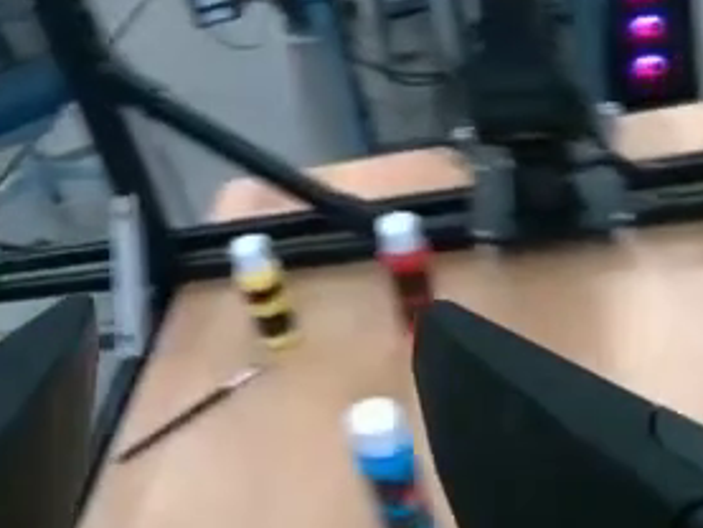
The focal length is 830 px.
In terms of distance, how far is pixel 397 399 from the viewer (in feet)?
2.072

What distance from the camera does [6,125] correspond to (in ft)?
8.090

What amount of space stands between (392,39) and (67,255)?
8.086 ft

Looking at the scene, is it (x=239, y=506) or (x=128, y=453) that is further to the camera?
(x=128, y=453)

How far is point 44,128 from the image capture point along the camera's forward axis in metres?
2.570

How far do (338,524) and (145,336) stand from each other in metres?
0.287

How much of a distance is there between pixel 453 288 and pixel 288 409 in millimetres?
178

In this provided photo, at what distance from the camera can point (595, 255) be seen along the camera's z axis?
0.718 m

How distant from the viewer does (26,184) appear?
2.890 m

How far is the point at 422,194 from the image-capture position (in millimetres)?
815

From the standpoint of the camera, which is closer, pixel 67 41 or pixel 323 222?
pixel 67 41

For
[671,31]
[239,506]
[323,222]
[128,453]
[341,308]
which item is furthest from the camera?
[671,31]

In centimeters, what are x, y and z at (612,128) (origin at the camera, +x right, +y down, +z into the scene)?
(24.2, -13.1, 83.7)

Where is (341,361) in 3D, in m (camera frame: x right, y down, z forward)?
(-0.011, 0.077, 0.678)

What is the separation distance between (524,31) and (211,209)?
0.419m

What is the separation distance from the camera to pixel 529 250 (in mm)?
743

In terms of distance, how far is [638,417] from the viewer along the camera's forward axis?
80 mm

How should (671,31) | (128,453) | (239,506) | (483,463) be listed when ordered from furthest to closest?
(671,31)
(128,453)
(239,506)
(483,463)

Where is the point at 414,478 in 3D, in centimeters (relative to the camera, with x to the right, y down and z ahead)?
(3.3, 12.3, 50.4)

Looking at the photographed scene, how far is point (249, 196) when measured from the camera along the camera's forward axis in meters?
0.929

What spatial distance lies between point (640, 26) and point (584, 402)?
2.434 meters

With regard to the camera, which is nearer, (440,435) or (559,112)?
(440,435)

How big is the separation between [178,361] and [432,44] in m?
2.484
